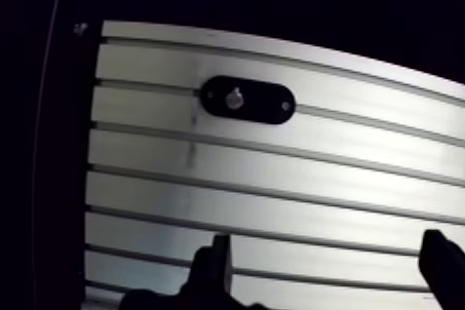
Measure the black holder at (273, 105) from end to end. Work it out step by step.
True size ≈ 10.7 cm
Endpoints: (197, 92), (294, 106)
Size in pixels = √((294 − 197)² + (106 − 92)²) = 98 px
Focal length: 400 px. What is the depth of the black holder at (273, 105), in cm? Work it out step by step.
Depth = focal length × true size ÷ size in pixels = 400 × 10.7 ÷ 98 = 43.7 cm
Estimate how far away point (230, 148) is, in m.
0.438
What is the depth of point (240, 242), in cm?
46.3
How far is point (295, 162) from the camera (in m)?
0.445
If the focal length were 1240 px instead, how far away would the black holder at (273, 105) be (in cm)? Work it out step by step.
Depth = focal length × true size ÷ size in pixels = 1240 × 10.7 ÷ 98 = 135.4 cm
